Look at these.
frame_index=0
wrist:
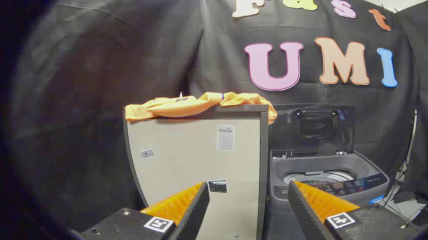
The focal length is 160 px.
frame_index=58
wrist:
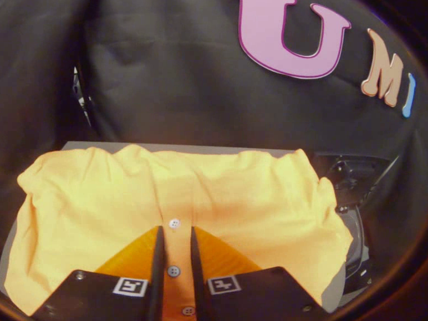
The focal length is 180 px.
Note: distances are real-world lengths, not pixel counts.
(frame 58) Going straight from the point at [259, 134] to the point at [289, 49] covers thirty-one centimetres.
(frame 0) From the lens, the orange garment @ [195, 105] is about thirty-one centimetres away.
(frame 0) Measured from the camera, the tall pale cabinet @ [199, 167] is thirty-six centimetres away.
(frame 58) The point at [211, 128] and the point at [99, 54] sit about thirty-nine centimetres from each other.
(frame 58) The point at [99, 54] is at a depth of thirty centimetres.
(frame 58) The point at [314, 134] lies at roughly fifty-six centimetres from the camera.
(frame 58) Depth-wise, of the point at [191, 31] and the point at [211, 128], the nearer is the point at [191, 31].
